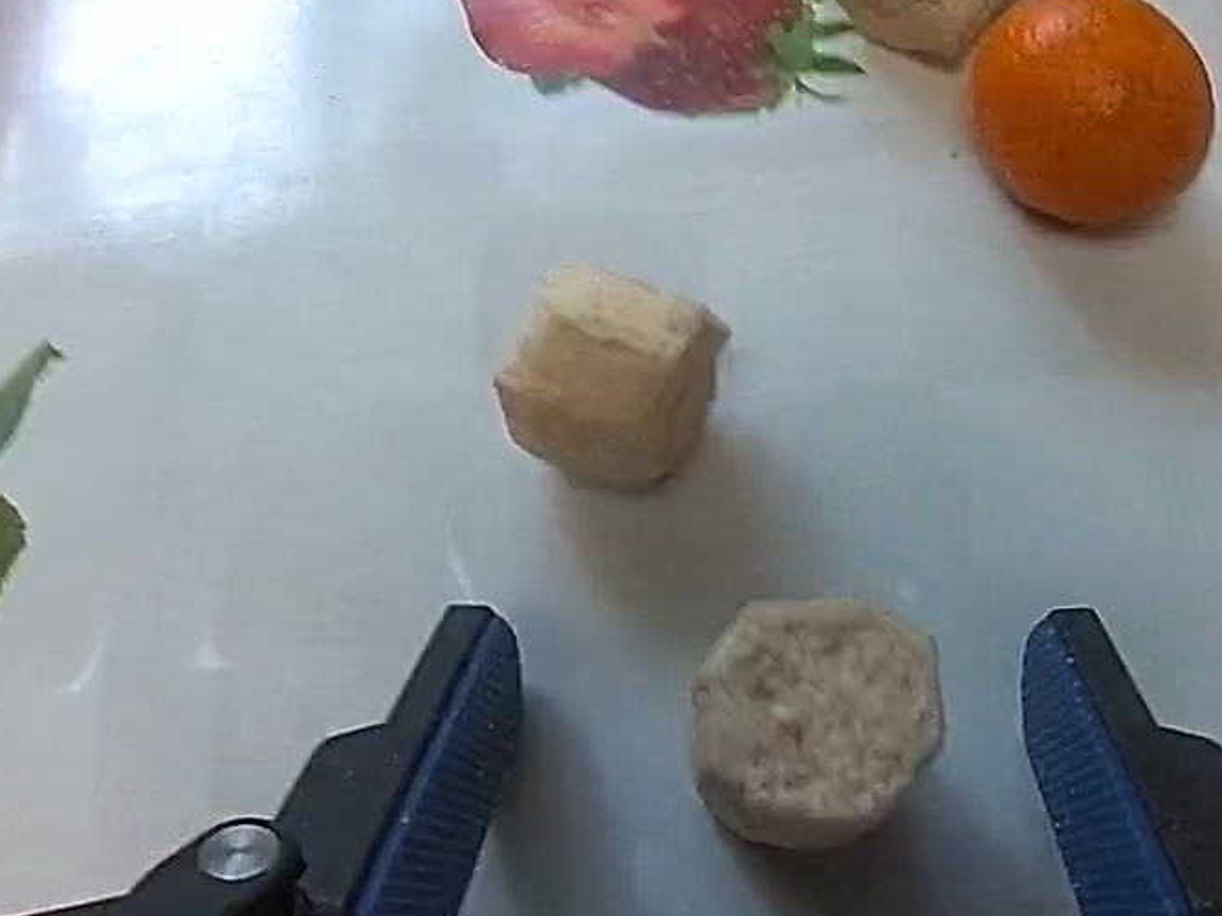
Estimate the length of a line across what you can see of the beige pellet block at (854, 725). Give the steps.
Physical span ≈ 2.4 cm
Opposite edges: (689, 725), (944, 725)
Span in pixels = 944 - 689 = 255 px
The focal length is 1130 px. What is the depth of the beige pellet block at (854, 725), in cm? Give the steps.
Depth = focal length · physical span / span in pixels = 1130 · 2.4 / 255 = 10.6 cm
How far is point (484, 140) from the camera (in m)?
0.167
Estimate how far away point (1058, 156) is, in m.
0.151
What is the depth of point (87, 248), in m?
0.151
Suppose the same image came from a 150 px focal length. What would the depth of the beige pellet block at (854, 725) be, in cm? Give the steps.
Depth = focal length · physical span / span in pixels = 150 · 2.4 / 255 = 1.4 cm
